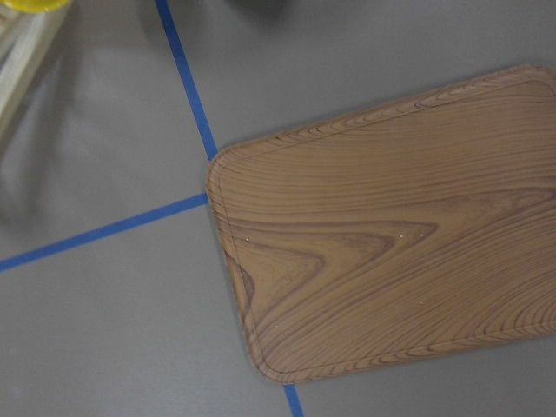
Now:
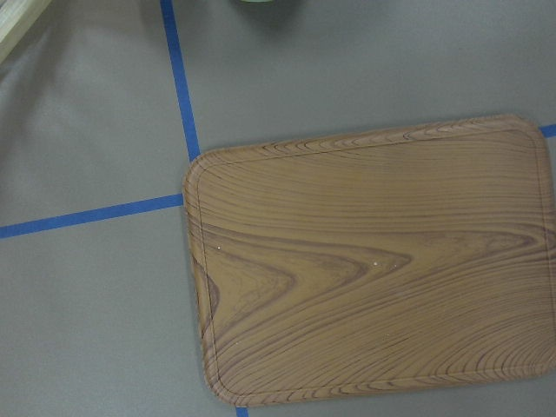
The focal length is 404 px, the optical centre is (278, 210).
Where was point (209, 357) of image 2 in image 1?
[252, 341]
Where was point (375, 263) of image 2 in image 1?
[401, 235]
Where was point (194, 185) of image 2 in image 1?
[216, 183]
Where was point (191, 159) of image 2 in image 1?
[210, 158]
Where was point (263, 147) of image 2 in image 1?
[277, 137]
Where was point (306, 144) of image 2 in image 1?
[318, 128]
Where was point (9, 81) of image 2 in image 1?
[33, 109]
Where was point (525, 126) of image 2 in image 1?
[541, 75]
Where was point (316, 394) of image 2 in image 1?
[357, 366]
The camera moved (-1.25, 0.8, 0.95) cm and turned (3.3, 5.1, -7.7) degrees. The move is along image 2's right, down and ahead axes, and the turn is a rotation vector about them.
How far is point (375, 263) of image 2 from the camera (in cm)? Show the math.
Same point in image 1: (401, 235)
Lens distortion: small
Without the rotation = (401, 235) rotated by (-3.3, -5.1, 7.7) degrees = (357, 271)
Parallax in x = 357 − 375 = -18 px
Pixels from centre = 357 − 278 = 79 px
Depth = (focal length × move right − pixels from centre × move ahead) / parallax = (404 × (-1.25) − 79 × 0.95) / (-18) = (-505 − 75.05) / (-18) = -580.05 / (-18) = 32.2 cm
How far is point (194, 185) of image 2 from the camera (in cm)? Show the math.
Same point in image 1: (216, 183)
Lens distortion: small
Without the rotation = (216, 183) rotated by (-3.3, -5.1, 7.7) degrees = (182, 195)
Parallax in x = 182 − 194 = -12 px
Pixels from centre = 182 − 278 = -96 px
Depth = (focal length × move right − pixels from centre × move ahead) / parallax = (404 × (-1.25) − (-96) × 0.95) / (-12) = (-505 − (-91.2)) / (-12) = -413.8 / (-12) = 34.5 cm
